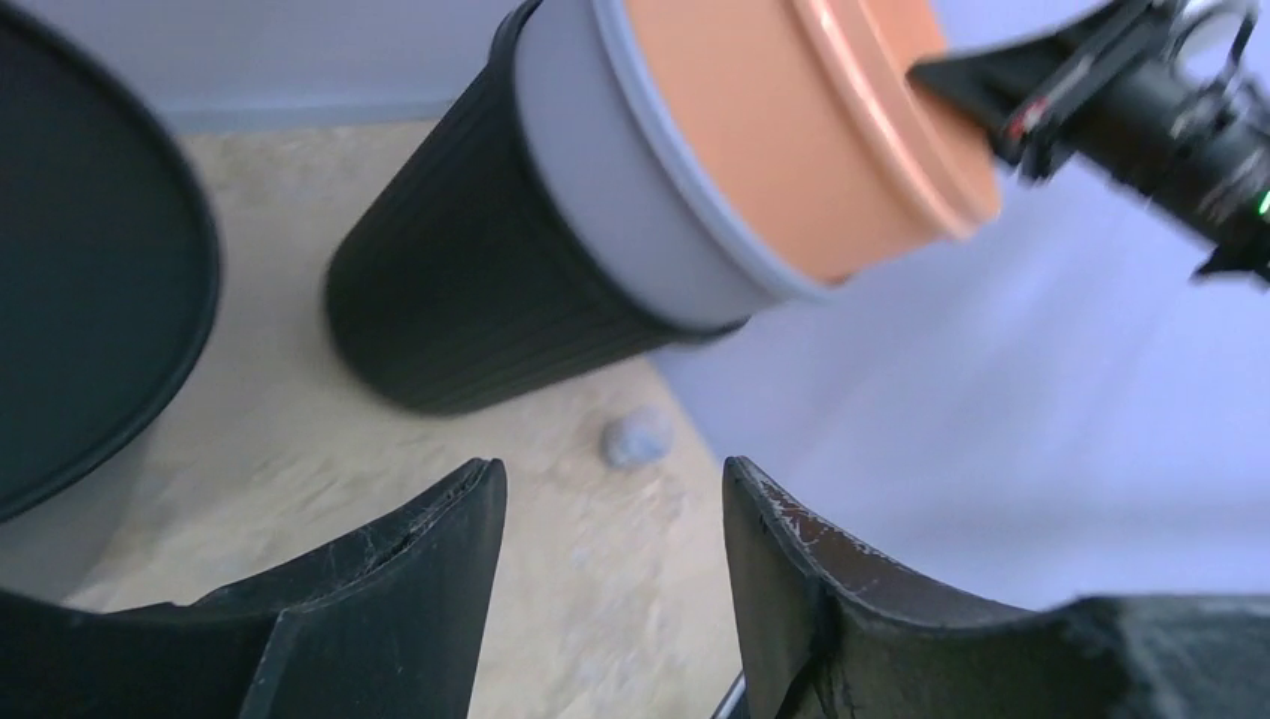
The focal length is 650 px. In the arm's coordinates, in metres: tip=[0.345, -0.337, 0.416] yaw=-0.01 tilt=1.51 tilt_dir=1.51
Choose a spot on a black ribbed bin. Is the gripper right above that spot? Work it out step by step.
Black ribbed bin: at (478, 313)
Going straight down, the gripper lands at: (226, 709)
Gap right in the picture: about 0.030 m
Gap up in the picture: about 0.199 m
Picture right, in the arm's axes = (cos(yaw), sin(yaw)) = (cos(-0.01), sin(-0.01)) = (1.000, -0.010)
Picture up, in the arm's axes = (-sin(yaw), cos(yaw)) = (0.010, 1.000)
Move = gap right * picture right + gap up * picture up = 0.030 * (1.000, -0.010) + 0.199 * (0.010, 1.000) = (0.032, 0.199) m
Target = tip + move = (0.345, -0.337) + (0.032, 0.199) = (0.377, -0.138) m
Length of the move = sqrt(0.032^2 + 0.199^2) = 0.202 m
Lined up (within 0.02 m)? 0.202 >= 0.02, so no
